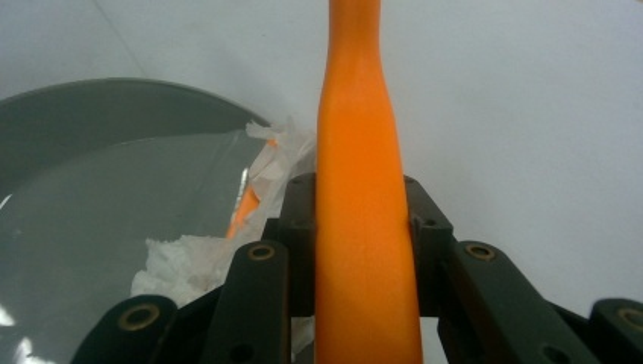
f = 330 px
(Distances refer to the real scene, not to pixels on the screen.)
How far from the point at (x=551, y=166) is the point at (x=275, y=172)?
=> 5.5 inches
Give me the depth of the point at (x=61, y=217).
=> 6.5 inches
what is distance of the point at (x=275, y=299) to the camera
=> 2.3 inches
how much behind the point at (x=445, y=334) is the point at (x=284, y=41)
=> 5.6 inches
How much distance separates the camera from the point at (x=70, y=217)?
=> 6.5 inches
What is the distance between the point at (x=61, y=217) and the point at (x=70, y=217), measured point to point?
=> 0.2 inches
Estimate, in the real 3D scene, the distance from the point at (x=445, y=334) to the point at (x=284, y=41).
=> 7.9 inches
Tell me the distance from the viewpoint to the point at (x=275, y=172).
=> 6.6 inches
